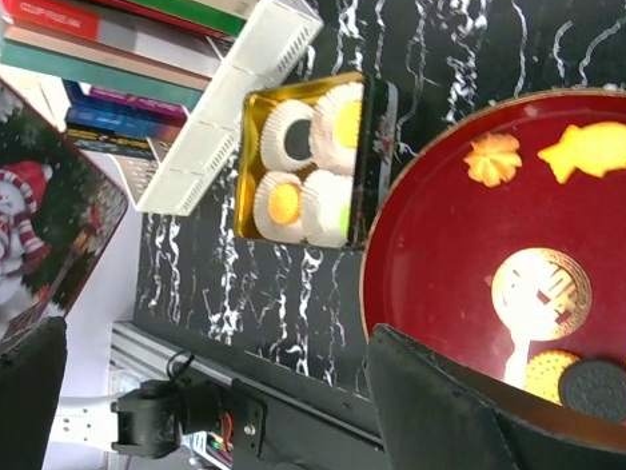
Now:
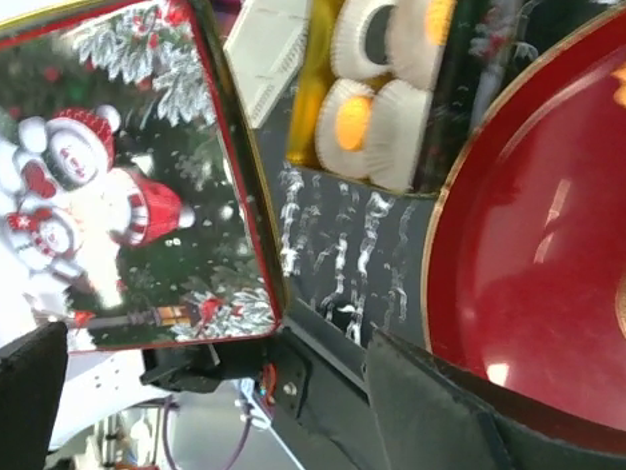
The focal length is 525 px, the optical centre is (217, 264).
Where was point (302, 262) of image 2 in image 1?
[244, 320]
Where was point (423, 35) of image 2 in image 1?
[332, 139]
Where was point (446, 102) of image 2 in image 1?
[363, 181]
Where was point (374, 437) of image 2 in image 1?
[334, 448]
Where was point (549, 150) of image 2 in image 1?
[432, 209]
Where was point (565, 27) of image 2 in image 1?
[427, 133]
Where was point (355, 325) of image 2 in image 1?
[303, 360]
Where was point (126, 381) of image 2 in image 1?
[102, 446]
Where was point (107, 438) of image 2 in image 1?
out of view
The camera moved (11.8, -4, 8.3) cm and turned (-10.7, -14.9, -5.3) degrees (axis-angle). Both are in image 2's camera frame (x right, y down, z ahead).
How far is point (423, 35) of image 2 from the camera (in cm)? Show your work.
In image 1: (332, 139)
Lens distortion: small
Without the rotation = (332, 139) rotated by (10.7, 14.9, 5.3) degrees = (520, 29)
Disparity in x = 520 - 423 = 97 px
Pixels from centre = 520 - 217 = 303 px
Depth = (focal length · move right - pixels from centre · move ahead) / disparity = (525 · 11.8 - 303 · 8.3) / 97 = (6195 - 2514.9) / 97 = 3680.1 / 97 = 37.9 cm
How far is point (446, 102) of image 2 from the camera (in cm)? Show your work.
In image 1: (363, 181)
Lens distortion: small
Without the rotation = (363, 181) rotated by (10.7, 14.9, 5.3) degrees = (552, 82)
Disparity in x = 552 - 446 = 106 px
Pixels from centre = 552 - 217 = 335 px
Depth = (focal length · move right - pixels from centre · move ahead) / disparity = (525 · 11.8 - 335 · 8.3) / 106 = (6195 - 2780.5) / 106 = 3414.5 / 106 = 32.2 cm
